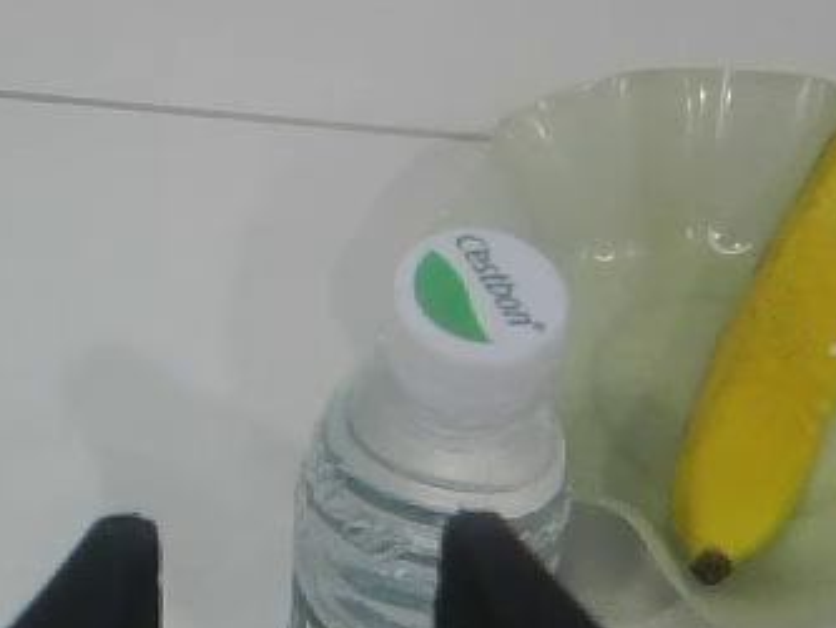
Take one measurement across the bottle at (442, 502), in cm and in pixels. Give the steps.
Real size ≈ 5.6 cm
Opposite edges: (297, 492), (565, 511)
Size in the image = √((565 - 297)² + (511 - 492)²) = 269 px
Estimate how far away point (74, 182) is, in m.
0.48
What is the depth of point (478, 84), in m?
0.53
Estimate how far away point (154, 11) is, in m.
0.55
